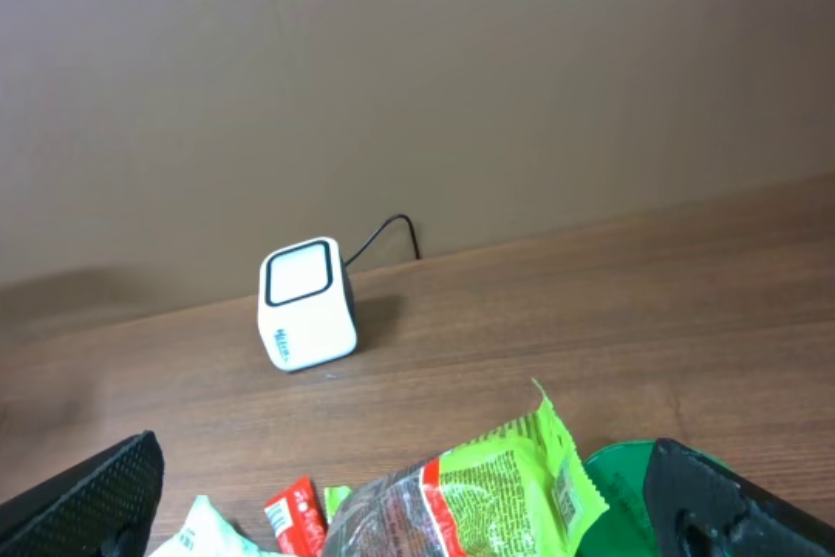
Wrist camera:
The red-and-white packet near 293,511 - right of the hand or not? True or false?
false
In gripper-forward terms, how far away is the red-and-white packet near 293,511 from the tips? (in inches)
6 in
